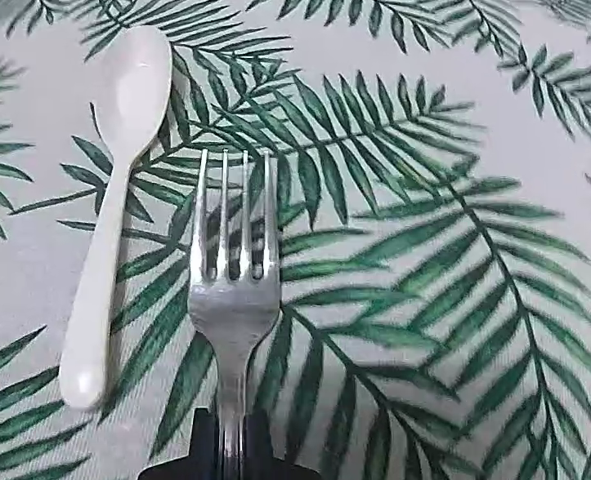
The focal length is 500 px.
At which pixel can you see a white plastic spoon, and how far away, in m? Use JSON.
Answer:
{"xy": [114, 208], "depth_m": 0.160}

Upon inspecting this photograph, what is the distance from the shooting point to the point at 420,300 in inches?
5.96

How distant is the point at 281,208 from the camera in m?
0.17

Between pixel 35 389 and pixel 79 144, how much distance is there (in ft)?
0.33

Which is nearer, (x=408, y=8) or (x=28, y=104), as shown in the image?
(x=28, y=104)

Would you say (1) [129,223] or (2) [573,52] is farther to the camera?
(2) [573,52]

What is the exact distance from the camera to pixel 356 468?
0.401ft

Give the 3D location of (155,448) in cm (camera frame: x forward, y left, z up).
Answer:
(12.2, 3.7, -5.5)

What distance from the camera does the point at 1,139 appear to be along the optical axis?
0.617 feet

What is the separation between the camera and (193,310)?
14.3 cm

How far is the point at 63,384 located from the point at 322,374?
7.4 centimetres

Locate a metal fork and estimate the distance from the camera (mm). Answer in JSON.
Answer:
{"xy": [234, 307], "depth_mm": 145}

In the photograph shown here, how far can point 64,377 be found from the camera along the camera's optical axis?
0.13 metres

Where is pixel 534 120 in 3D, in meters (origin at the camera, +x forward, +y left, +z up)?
(0.205, -0.108, 0.056)

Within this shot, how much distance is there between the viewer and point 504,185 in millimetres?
181

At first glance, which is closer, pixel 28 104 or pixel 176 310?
pixel 176 310

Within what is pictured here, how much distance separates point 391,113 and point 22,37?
0.20 meters

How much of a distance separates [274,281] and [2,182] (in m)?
0.12

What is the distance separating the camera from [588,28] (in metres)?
0.27
